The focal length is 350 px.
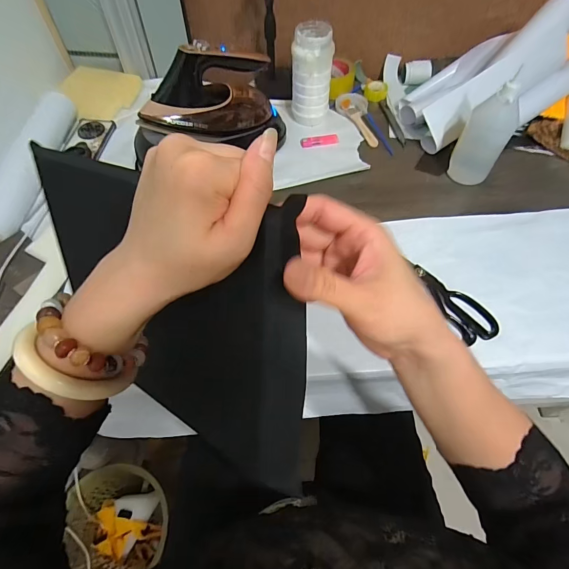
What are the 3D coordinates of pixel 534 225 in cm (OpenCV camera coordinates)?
(43.3, -10.3, 61.0)

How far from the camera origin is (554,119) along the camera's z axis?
0.727 m

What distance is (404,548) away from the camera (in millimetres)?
262

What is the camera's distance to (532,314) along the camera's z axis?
0.531 meters

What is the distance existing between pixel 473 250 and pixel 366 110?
0.403 meters

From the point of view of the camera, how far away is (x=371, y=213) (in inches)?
25.91

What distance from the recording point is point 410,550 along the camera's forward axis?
0.261 m

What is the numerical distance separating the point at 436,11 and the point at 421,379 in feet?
2.851

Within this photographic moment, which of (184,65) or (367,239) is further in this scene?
(184,65)

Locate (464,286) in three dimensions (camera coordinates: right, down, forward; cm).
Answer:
(28.7, 0.3, 56.0)

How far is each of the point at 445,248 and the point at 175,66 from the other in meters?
0.518

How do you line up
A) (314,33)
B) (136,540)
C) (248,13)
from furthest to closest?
(136,540) > (248,13) > (314,33)

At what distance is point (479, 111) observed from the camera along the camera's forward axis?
58.2 centimetres

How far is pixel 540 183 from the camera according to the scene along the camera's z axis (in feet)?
2.240

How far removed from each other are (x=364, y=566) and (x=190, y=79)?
653 millimetres

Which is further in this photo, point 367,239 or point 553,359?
point 553,359

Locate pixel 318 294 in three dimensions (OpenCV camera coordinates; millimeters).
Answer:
(19, 6, 198)

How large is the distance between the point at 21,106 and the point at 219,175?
2.520 ft

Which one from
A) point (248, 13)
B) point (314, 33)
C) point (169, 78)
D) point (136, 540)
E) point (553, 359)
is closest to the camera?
point (553, 359)

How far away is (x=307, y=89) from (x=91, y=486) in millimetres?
1014

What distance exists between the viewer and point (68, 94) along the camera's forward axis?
782mm

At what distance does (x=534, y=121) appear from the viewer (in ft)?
2.399

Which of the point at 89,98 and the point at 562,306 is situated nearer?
the point at 562,306
